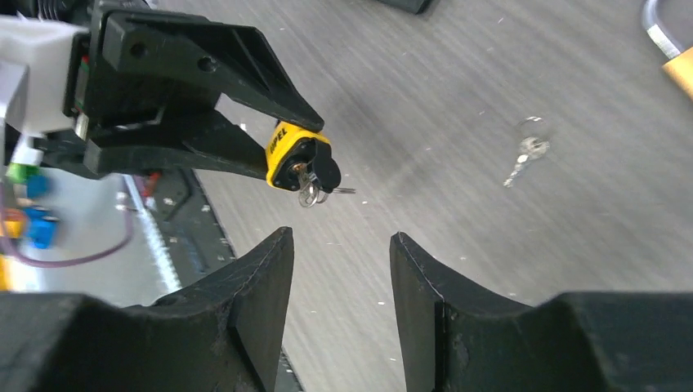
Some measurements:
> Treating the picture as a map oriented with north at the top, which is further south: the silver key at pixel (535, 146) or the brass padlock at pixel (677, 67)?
the silver key
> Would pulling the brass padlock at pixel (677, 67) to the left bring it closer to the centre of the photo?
yes
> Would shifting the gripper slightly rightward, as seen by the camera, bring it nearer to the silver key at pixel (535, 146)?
yes
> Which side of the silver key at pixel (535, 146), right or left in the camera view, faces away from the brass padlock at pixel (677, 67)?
left
